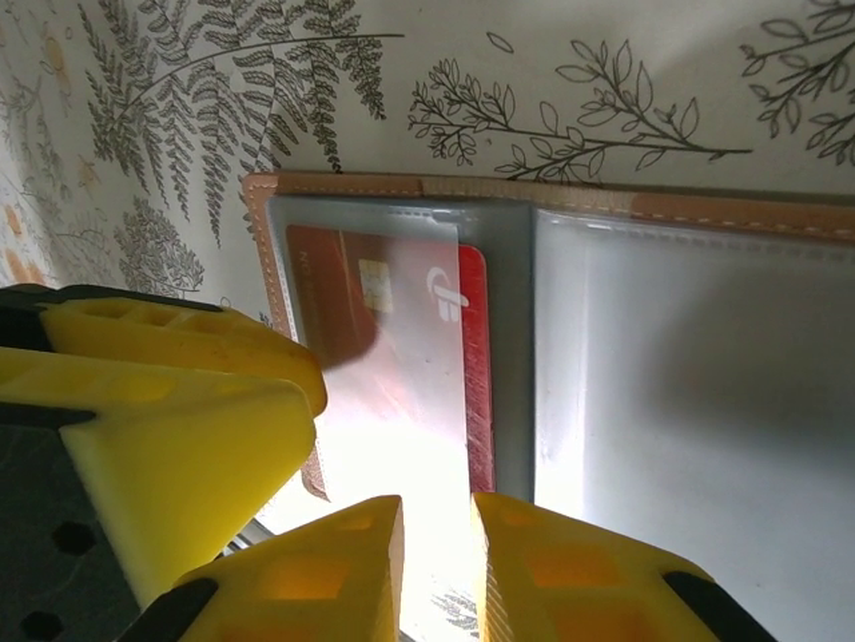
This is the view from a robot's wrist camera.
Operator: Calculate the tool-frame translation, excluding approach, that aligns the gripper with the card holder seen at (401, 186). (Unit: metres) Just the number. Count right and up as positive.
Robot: -0.007, 0.051
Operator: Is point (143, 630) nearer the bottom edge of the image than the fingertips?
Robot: Yep
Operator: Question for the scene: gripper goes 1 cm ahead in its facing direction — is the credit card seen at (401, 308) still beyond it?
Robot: Yep
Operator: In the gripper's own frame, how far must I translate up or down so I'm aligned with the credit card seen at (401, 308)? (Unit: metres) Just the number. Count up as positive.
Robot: 0.028
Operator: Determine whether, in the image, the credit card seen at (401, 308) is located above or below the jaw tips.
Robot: Above
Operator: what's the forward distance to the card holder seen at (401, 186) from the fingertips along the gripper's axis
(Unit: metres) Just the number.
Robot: 0.043
